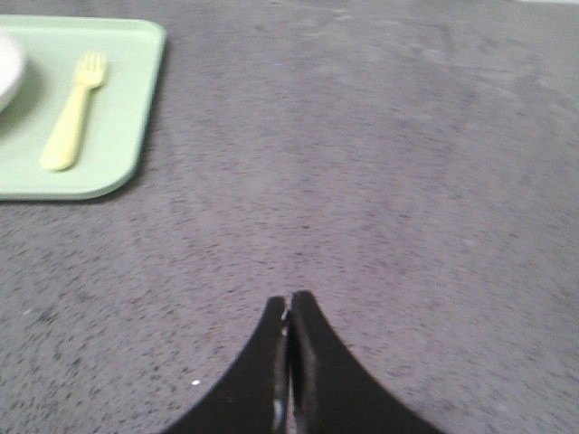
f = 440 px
Operator: What distance separates point <256, 238> from the camera (cm)? Tell me briefly.
Robot: It's about 30.2 cm away.
Operator: I'd like the distance from the camera to point <226, 223>. Report lengths in cm. Tell me briefly.
Robot: Roughly 30.9 cm.
Operator: Tell me the distance from the viewpoint to point <262, 83>. Report lengths in cm. Tell me briefly.
Robot: Looks like 43.7 cm.
Operator: Could you estimate how far point <80, 285> is from the camera (cm)? Tell me briefly.
Robot: Estimated at 26.8 cm.
Operator: Judging by depth only, is point <383, 241> nearer to the viewer than point <483, 172>? Write 1 for yes and 0 for no.
Robot: 1
Operator: Distance from camera to point <493, 202>: does it exceed 49 cm? Write 1 for yes and 0 for no.
Robot: 0
